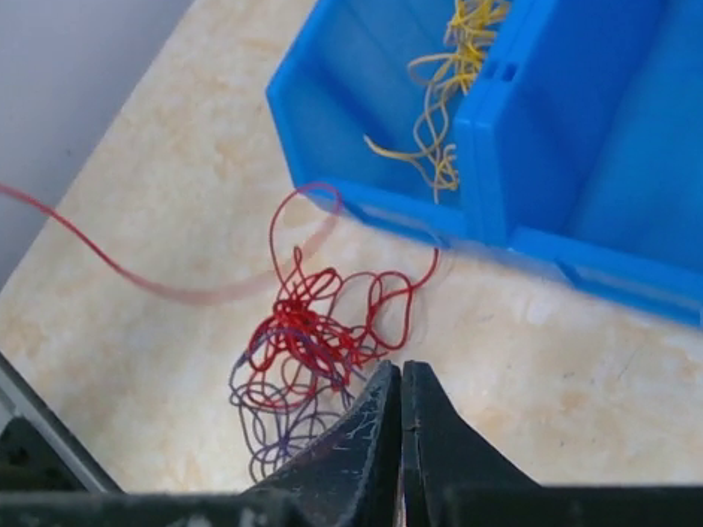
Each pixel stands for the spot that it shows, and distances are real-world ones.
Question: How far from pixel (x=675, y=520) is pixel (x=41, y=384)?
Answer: 64.6 cm

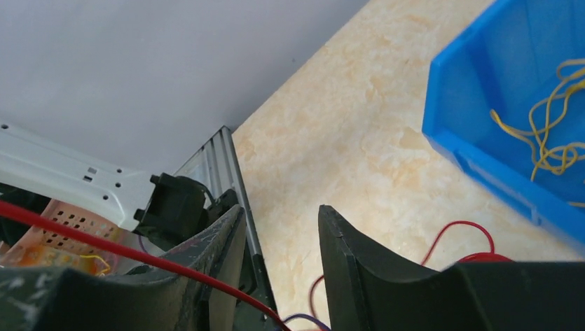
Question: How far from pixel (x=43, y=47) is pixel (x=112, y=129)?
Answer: 17.7 cm

